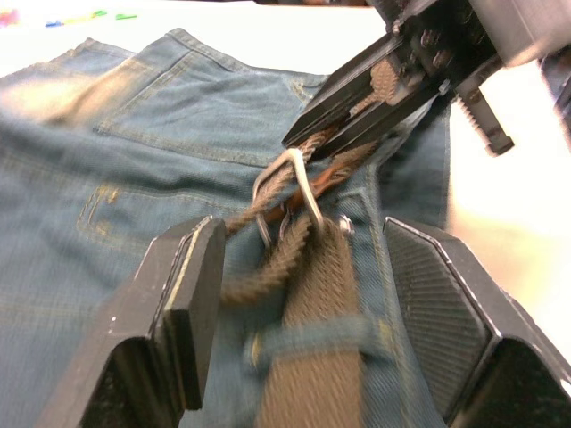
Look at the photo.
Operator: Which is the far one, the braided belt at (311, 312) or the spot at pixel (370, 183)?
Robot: the spot at pixel (370, 183)
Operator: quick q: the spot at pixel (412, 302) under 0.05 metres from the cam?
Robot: no
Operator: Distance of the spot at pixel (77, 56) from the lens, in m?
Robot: 0.409 metres
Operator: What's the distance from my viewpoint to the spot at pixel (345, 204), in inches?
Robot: 7.0 inches
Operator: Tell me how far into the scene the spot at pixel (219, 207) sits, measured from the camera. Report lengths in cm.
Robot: 19.8 centimetres
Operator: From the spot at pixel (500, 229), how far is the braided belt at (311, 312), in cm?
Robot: 11.8 centimetres
